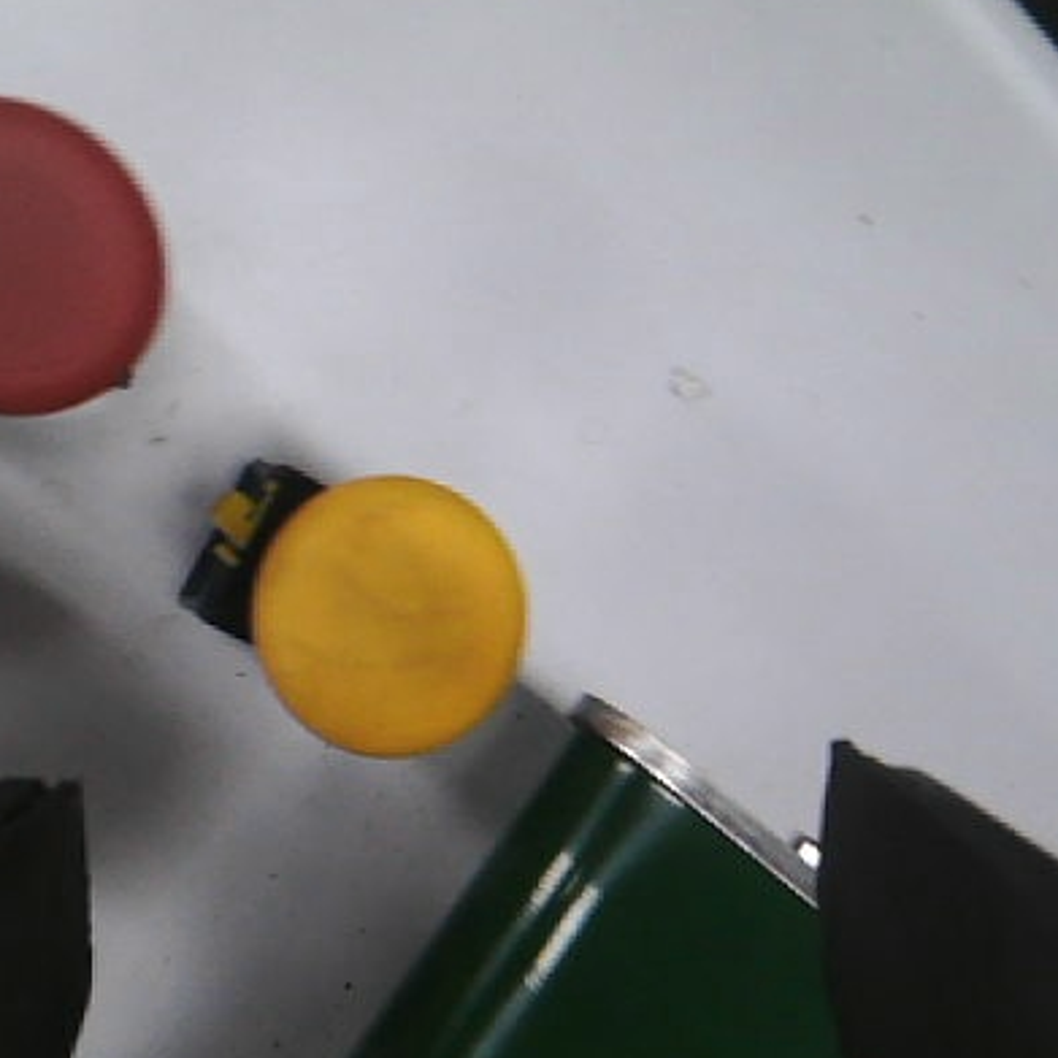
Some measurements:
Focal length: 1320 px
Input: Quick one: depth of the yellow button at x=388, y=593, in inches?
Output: 7.0
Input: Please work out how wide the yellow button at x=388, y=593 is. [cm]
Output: 3.8
